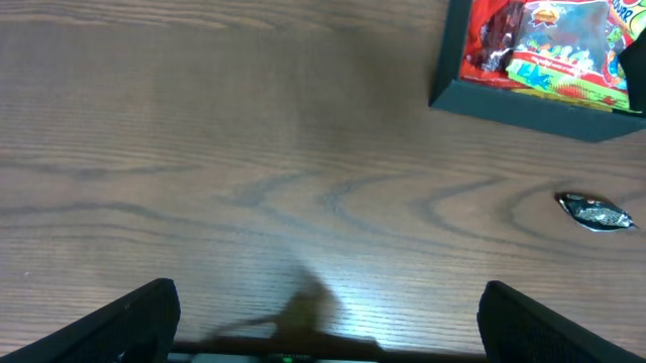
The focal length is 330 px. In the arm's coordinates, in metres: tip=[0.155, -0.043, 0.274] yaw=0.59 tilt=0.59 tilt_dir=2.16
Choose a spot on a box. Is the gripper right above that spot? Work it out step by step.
Box: at (462, 97)
Spot straight below the gripper: (324, 244)
Gap right in the image ≈ 0.146 m
Gap up in the image ≈ 0.159 m
Image right, in the arm's axes = (cos(yaw), sin(yaw)) = (cos(0.59), sin(0.59)) = (0.831, 0.556)
Image up, in the arm's axes = (-sin(yaw), cos(yaw)) = (-0.556, 0.831)
Move = gap right * image right + gap up * image up = 0.146 * (0.831, 0.556) + 0.159 * (-0.556, 0.831) = (0.033, 0.213) m
New position = tip + move = (0.155, -0.043) + (0.033, 0.213) = (0.188, 0.170) m
Distance to move = sqrt(0.033^2 + 0.213^2) = 0.216 m
Lined up (within 0.02 m)? 0.216 >= 0.02, so no
